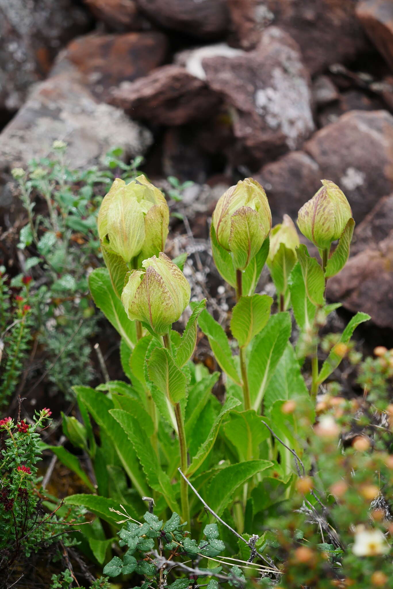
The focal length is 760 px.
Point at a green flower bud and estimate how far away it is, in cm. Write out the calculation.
Pixel: (242, 220)
Edge pixels: (239, 268), (247, 178)
Span in pixels = √((247 - 239)² + (268 - 178)²) = 90 px
Physical span ≈ 8.5 cm
Depth = focal length × physical span / span in pixels = 760 × 8.5 / 90 = 71.8 cm
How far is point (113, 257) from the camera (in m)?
0.732
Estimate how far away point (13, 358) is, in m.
0.877
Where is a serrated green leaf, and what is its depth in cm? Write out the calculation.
Pixel: (113, 433)
Edge pixels: (85, 386), (148, 495)
Span in pixels = √((148 - 85)² + (495 - 386)²) = 126 px
Physical span ≈ 13.4 cm
Depth = focal length × physical span / span in pixels = 760 × 13.4 / 126 = 80.8 cm
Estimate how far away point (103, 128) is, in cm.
128.9
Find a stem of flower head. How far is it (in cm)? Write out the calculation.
Pixel: (182, 446)
Edge pixels: (170, 328), (189, 520)
Span in pixels = √((189 - 170)² + (520 - 328)²) = 193 px
Physical span ≈ 18.6 cm
Depth = focal length × physical span / span in pixels = 760 × 18.6 / 193 = 73.2 cm
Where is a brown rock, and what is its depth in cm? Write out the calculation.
Pixel: (264, 95)
Edge pixels: (262, 33), (281, 152)
Span in pixels = √((281 - 262)² + (152 - 33)²) = 121 px
Physical span ≈ 20.0 cm
Depth = focal length × physical span / span in pixels = 760 × 20.0 / 121 = 125.6 cm
